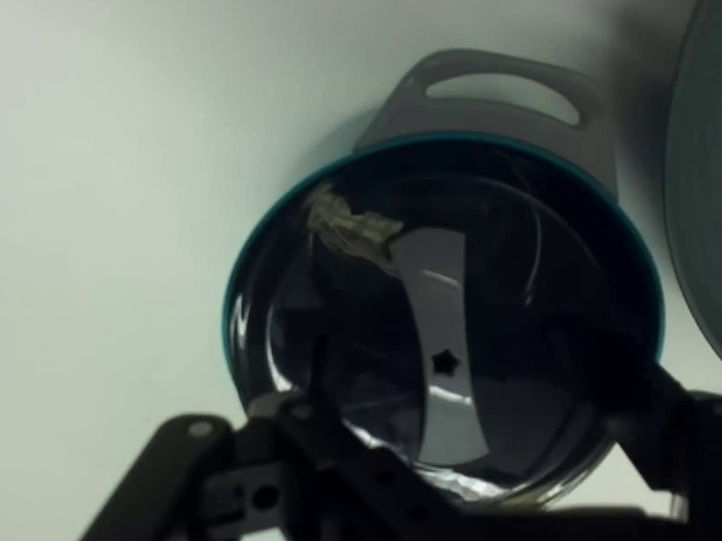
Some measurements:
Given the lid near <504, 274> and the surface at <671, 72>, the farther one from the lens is the surface at <671, 72>.
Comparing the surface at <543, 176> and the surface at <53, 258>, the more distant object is the surface at <53, 258>.
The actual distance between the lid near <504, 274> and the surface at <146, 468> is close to 9.5 cm.
